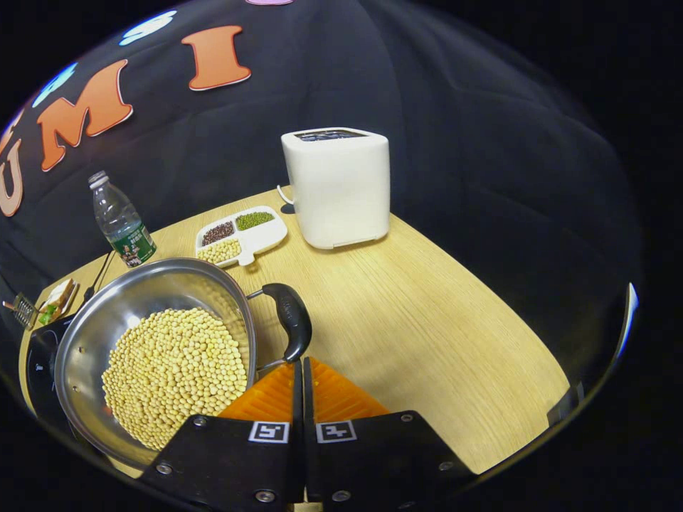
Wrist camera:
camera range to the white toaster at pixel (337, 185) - 0.256 m
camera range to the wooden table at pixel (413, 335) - 0.193 m
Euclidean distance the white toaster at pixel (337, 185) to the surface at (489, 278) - 0.629 m
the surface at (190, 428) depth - 0.045 m
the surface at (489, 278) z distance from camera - 0.634 m
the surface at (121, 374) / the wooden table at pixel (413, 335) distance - 0.320 m
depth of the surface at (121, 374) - 0.138 m
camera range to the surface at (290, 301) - 0.147 m
